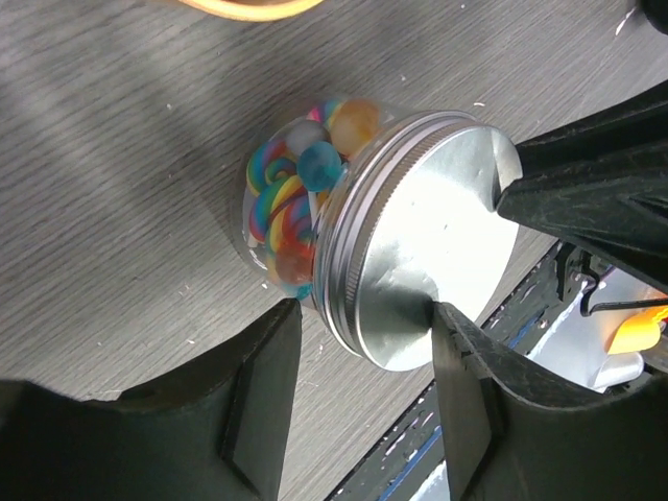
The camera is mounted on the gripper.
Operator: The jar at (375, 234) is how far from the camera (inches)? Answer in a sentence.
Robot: The range from the camera to the jar at (375, 234) is 4 inches.
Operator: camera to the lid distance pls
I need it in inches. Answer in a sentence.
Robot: The lid sits 5 inches from the camera.
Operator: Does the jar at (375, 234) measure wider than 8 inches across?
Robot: No.
